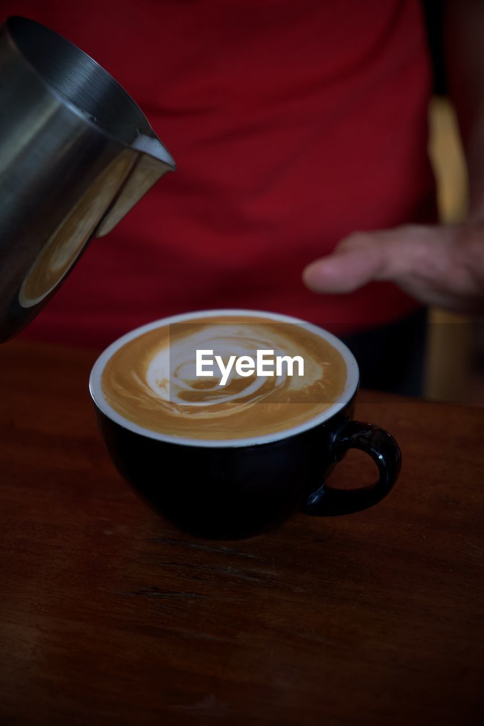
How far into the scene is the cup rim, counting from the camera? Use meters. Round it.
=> Roughly 0.35 m.
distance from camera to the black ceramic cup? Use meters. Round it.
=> Roughly 0.36 m from the viewpoint.
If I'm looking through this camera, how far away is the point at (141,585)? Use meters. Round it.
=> Somewhere near 0.38 m.
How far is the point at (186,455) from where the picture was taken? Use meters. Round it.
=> Somewhere near 0.36 m.
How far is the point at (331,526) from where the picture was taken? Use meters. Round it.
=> I'd say 0.41 m.
